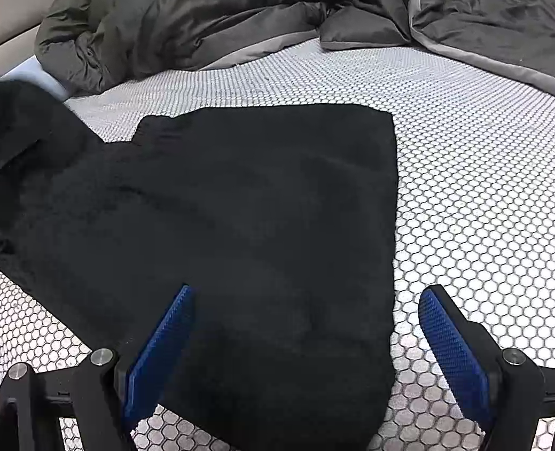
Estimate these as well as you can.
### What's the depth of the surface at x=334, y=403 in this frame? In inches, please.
It's roughly 5.4 in from the lens.

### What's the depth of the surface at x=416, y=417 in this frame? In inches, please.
It's roughly 5.2 in from the lens.

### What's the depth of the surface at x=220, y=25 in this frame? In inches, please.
It's roughly 23.7 in from the lens.

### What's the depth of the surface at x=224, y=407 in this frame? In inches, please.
It's roughly 5.8 in from the lens.

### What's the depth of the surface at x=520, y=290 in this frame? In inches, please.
It's roughly 6.7 in from the lens.

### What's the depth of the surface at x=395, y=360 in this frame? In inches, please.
It's roughly 6.2 in from the lens.

